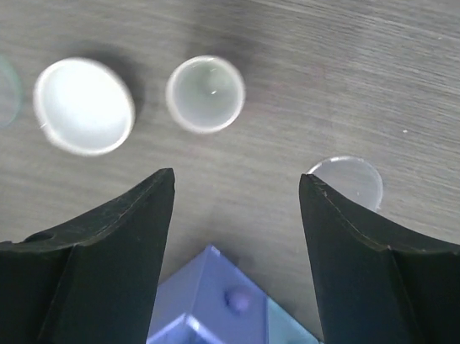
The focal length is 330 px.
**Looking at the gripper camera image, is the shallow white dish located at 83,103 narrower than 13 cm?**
Yes

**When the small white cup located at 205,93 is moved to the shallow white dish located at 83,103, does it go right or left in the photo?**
Left

